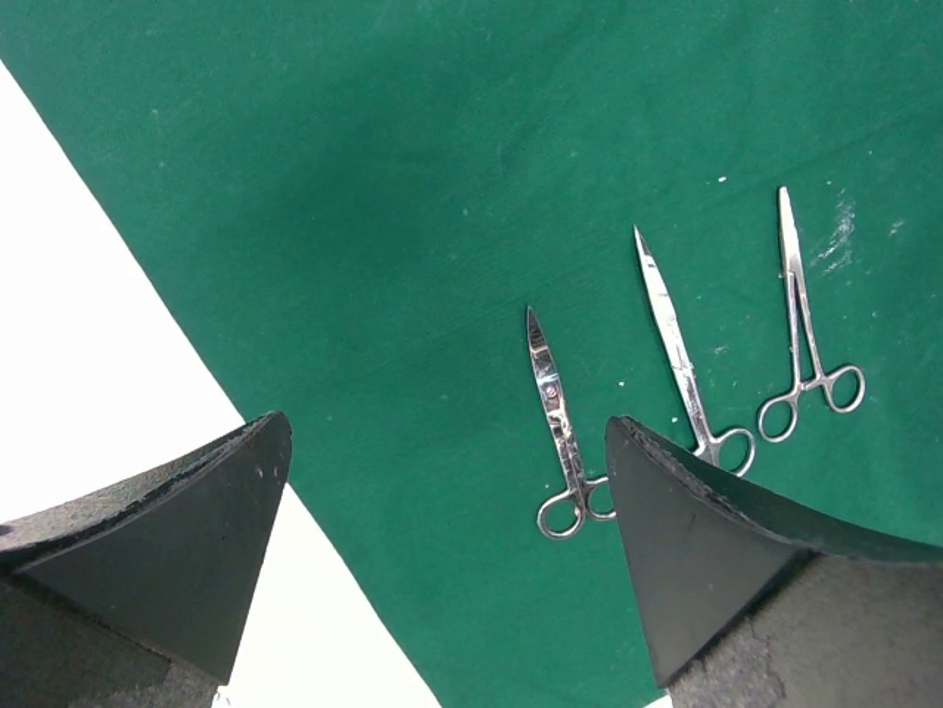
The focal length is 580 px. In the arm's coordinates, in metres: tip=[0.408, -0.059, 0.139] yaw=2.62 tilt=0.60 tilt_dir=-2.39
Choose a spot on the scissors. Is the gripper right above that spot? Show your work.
Scissors: at (793, 280)
Spot straight below the gripper: (410, 317)
Offset right in the picture ≈ 0.193 m
Offset up in the picture ≈ 0.011 m
Picture right, in the arm's axes = (cos(yaw), sin(yaw)) = (cos(2.62), sin(2.62)) = (-0.867, 0.498)
Picture up, in the arm's axes = (-sin(yaw), cos(yaw)) = (-0.498, -0.867)
Move = offset right * picture right + offset up * picture up = 0.193 * (-0.867, 0.498) + 0.011 * (-0.498, -0.867) = (-0.173, 0.087) m
Goal = tip + move = (0.408, -0.059) + (-0.173, 0.087) = (0.235, 0.028) m
Length of the move = sqrt((-0.173)^2 + 0.087^2) = 0.194 m
Lined up (within 0.02 m)? 0.194 >= 0.02, so no
